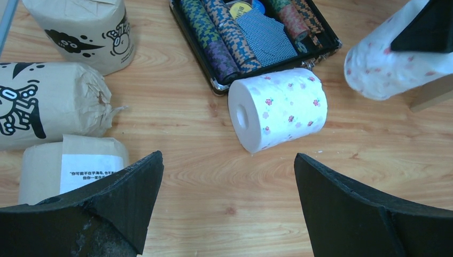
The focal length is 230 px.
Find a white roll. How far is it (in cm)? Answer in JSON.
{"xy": [277, 101], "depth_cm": 31.2}
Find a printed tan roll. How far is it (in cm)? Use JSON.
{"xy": [65, 164], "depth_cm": 21.9}
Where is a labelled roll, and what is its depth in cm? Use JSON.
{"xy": [55, 95], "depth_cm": 24.7}
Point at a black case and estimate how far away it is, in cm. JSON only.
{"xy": [305, 61], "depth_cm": 44.0}
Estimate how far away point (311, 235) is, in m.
0.120
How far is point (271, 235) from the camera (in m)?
0.353
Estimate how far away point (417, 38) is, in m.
0.278
